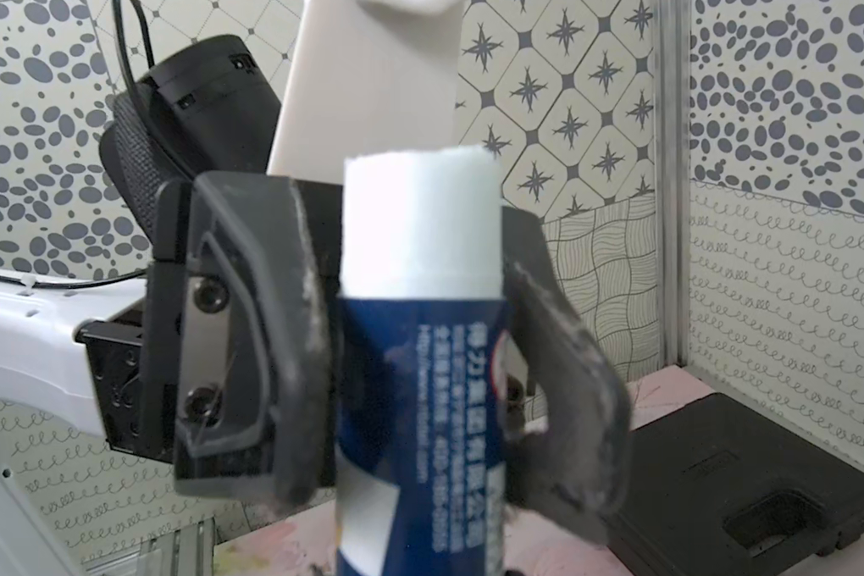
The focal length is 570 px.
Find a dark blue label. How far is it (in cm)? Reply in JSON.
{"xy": [420, 369], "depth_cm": 7.1}
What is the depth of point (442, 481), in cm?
7.0
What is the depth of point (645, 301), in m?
0.883
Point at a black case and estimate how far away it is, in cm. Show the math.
Position in the image: (742, 500)
Edge pixels: (623, 562), (811, 444)
Size in the image = sqrt((811 - 623)**2 + (562 - 444)**2) = 222 px
Actual size ~ 23.3 cm
Depth = focal length * actual size / size in the image = 570 * 23.3 / 222 = 59.8 cm
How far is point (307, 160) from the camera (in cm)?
14.1
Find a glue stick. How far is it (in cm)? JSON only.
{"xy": [420, 270], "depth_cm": 7.1}
